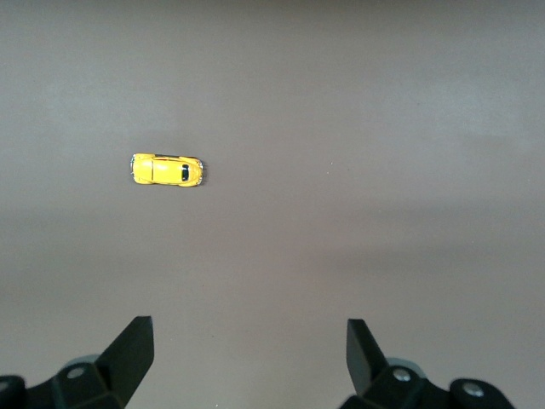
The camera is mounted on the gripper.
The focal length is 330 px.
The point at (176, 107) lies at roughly 20.2 in from the camera.
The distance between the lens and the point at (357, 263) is 22.0 in.
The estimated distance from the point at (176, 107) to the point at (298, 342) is 17.6 in.
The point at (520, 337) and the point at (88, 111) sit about 32.8 in from each other.
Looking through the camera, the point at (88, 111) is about 20.1 in away.
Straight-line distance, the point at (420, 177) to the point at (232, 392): 19.7 in.
